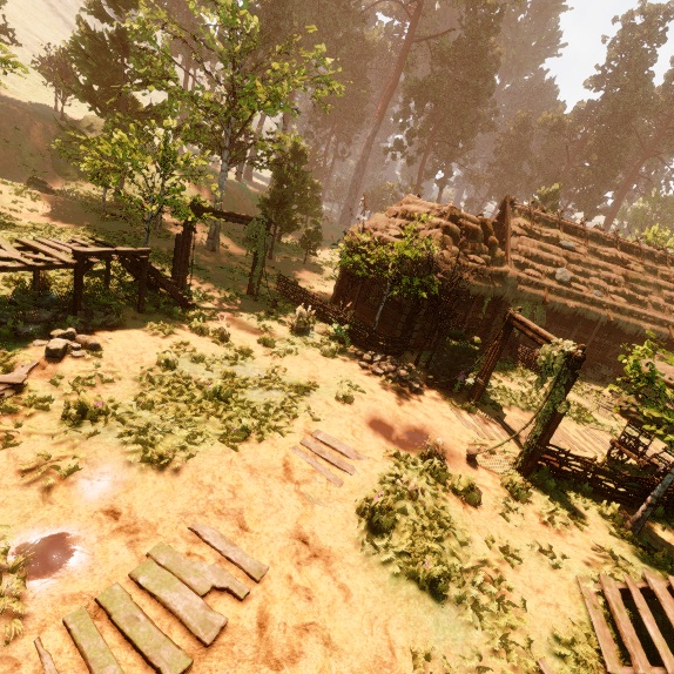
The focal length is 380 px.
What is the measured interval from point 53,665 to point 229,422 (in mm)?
4430

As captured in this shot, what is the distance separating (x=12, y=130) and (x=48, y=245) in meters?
26.2

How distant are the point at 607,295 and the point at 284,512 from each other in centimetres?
2262

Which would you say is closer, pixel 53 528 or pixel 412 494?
pixel 53 528

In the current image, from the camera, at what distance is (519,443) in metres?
11.6

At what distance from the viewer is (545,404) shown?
31.6ft

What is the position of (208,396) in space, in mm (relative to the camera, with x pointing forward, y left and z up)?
(8990, 3051, -1430)

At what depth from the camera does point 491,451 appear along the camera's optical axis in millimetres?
10616

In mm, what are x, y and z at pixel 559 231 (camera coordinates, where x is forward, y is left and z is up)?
(22071, -13188, 6176)

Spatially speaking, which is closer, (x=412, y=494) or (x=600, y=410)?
(x=412, y=494)

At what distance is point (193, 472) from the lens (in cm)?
675

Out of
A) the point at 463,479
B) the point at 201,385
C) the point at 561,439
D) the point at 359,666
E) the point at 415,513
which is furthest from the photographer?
the point at 561,439

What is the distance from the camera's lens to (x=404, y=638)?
5.32 metres

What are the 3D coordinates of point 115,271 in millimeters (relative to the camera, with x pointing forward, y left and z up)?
(14285, 8253, 2404)

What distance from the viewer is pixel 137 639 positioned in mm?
4442

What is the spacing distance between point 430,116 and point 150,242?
4313cm

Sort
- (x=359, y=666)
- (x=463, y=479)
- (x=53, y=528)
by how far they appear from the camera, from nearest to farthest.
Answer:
(x=359, y=666) → (x=53, y=528) → (x=463, y=479)

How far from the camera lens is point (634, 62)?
4722 cm

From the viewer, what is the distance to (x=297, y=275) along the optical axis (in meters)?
26.3

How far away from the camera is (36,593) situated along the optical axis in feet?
15.4

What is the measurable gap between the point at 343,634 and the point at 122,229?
23971 mm

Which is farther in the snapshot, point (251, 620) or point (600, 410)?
point (600, 410)

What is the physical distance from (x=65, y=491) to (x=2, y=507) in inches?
28.9
